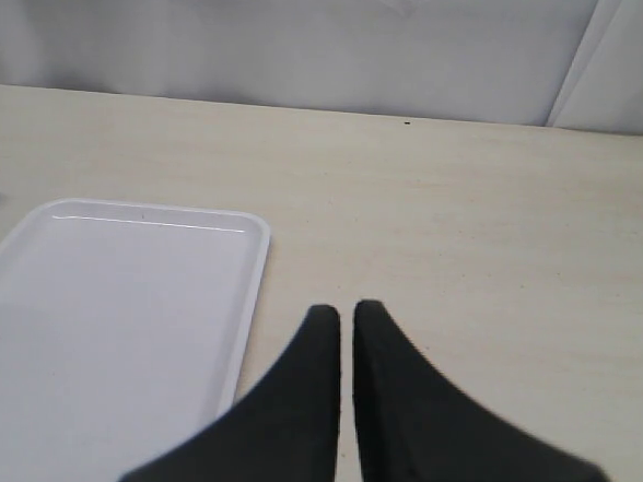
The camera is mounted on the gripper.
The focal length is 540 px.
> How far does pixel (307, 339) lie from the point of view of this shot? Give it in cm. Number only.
9.7
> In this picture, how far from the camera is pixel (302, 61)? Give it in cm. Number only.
63.7
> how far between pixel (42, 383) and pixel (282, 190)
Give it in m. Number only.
0.261
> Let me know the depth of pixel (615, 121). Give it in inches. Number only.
25.2
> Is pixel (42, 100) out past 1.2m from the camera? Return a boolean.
false
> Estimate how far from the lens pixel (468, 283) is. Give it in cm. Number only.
42.5
